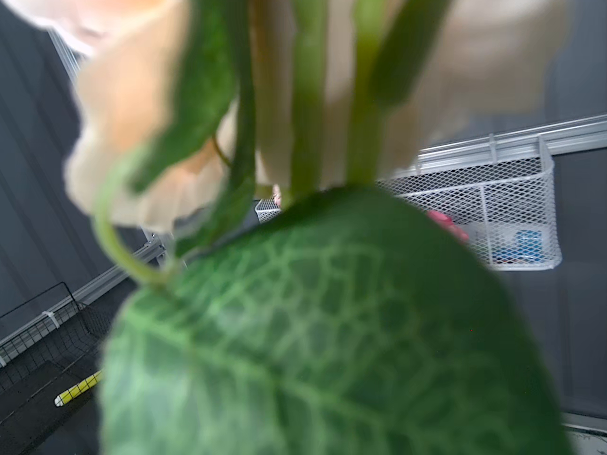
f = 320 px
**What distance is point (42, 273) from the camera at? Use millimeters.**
about 646 millimeters

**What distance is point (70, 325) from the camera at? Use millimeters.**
about 672 millimeters

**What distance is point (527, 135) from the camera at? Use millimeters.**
about 393 millimeters

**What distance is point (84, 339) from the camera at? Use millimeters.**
about 692 millimeters

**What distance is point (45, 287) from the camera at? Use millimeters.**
about 649 millimeters

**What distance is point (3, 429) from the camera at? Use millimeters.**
about 474 millimeters

